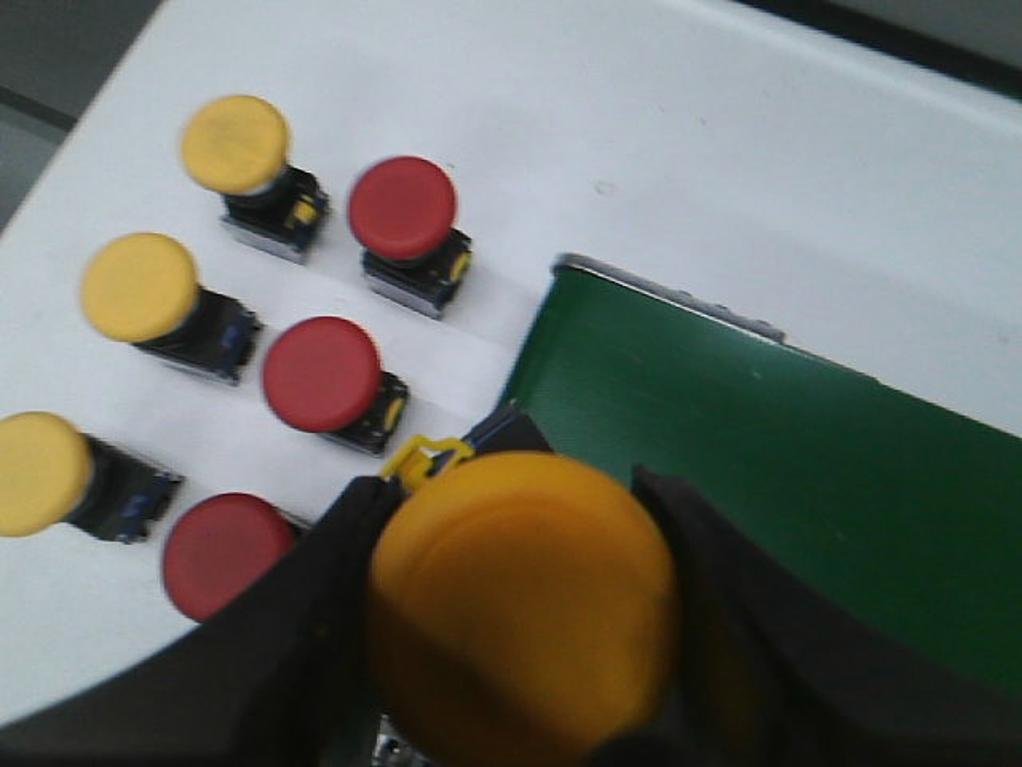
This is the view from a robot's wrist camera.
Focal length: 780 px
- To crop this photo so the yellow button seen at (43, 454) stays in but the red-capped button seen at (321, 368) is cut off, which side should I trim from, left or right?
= right
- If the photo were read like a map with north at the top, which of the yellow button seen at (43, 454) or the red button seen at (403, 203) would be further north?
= the red button
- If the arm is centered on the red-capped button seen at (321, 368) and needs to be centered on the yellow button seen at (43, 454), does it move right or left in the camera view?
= left
